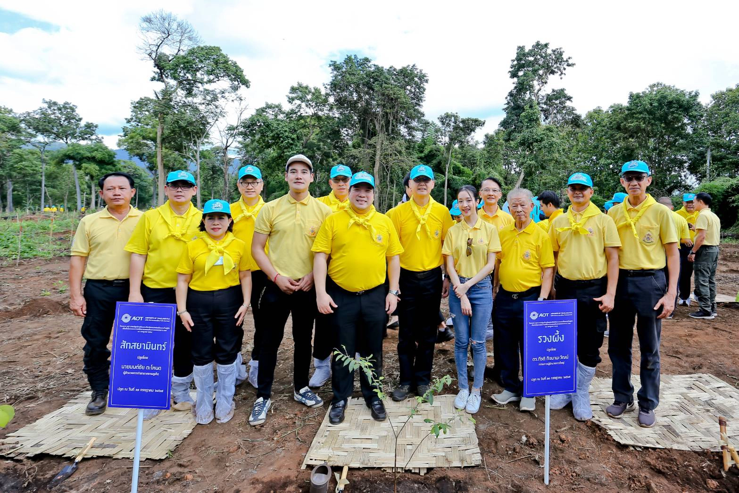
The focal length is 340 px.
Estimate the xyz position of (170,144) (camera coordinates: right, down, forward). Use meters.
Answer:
(-14.64, -7.51, 24.95)

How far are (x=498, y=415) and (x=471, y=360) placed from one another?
133 cm

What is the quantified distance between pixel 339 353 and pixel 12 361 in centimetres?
509

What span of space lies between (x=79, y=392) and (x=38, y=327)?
3384 millimetres

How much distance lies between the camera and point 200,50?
23.4 metres

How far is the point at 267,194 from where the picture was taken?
3816 cm

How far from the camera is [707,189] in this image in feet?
56.4

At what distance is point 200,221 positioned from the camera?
3232 mm

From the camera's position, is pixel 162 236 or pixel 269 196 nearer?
pixel 162 236

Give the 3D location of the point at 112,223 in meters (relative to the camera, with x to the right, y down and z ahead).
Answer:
(-2.51, -0.22, 3.31)

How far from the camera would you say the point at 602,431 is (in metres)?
3.07

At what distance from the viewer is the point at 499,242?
10.9ft

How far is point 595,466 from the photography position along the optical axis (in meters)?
2.67

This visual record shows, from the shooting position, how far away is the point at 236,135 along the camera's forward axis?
1026 inches

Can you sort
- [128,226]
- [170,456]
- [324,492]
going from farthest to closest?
1. [128,226]
2. [170,456]
3. [324,492]

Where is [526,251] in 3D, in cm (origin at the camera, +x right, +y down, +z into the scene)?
(152, 5, 331)

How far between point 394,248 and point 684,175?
1151 inches

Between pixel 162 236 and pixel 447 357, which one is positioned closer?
pixel 162 236

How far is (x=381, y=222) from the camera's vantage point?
311 cm

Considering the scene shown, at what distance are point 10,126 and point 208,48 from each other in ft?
77.2

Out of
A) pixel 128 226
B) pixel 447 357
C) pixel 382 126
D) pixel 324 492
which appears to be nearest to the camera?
pixel 324 492

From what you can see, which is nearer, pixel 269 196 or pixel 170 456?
pixel 170 456

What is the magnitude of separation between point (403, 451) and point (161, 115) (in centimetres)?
2676
